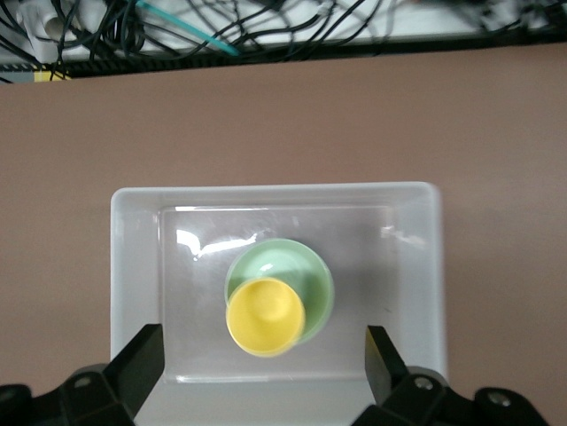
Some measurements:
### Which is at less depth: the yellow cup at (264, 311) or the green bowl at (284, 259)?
the yellow cup

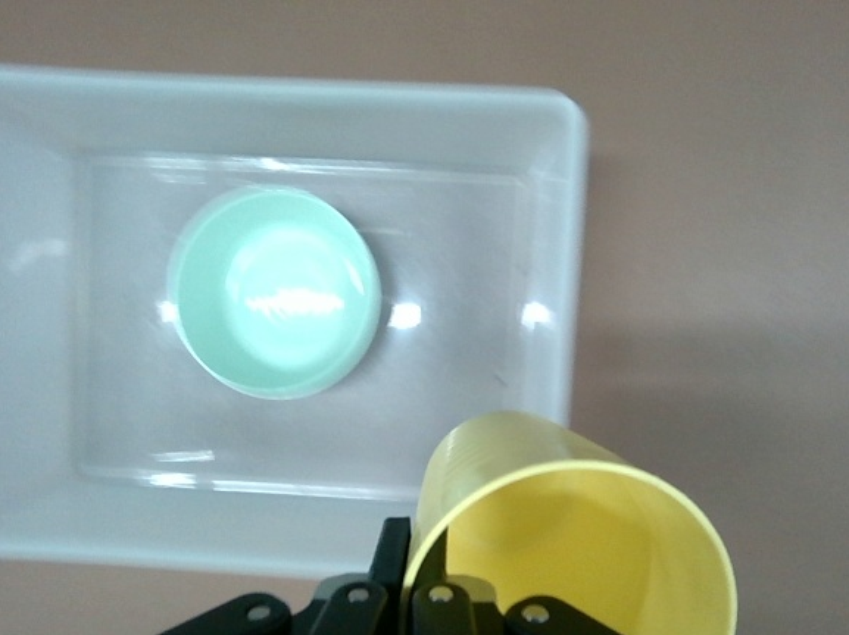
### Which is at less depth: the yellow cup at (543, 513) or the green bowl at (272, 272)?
the yellow cup

